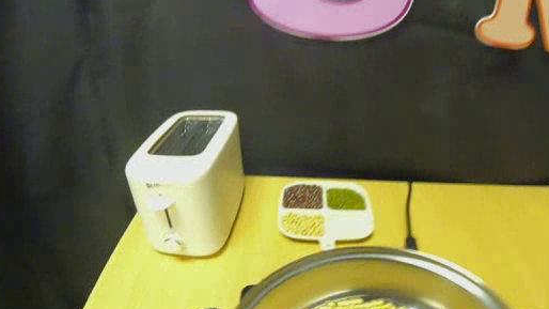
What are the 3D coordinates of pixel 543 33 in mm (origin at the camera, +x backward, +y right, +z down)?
(-395, 419, -240)

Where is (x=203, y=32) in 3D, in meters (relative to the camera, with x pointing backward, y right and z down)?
(-0.497, -0.116, -0.215)

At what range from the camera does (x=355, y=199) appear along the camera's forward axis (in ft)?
1.447

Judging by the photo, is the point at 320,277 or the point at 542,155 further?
the point at 542,155

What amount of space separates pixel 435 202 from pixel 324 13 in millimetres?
354

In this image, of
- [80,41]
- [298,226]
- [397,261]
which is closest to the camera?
[397,261]

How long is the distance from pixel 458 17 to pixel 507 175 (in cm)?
35.8

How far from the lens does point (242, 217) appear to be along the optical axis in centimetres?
44.4

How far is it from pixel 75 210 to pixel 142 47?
0.389 meters

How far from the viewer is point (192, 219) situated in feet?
1.122

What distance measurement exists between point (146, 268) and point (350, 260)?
0.226 meters

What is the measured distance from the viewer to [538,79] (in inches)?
17.38

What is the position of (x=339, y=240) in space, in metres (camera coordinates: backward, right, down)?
(-0.373, 0.072, 0.111)

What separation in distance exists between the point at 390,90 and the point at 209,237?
1.190ft

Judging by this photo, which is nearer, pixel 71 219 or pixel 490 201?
pixel 490 201

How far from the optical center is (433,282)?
0.892ft

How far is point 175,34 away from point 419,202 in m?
0.475

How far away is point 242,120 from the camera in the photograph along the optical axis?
0.565 m

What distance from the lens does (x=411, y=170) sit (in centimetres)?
57.3

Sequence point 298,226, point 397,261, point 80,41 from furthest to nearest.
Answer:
point 80,41
point 298,226
point 397,261

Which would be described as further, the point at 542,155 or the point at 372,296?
the point at 542,155

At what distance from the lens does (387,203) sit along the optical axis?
0.450 meters

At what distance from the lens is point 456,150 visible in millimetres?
540
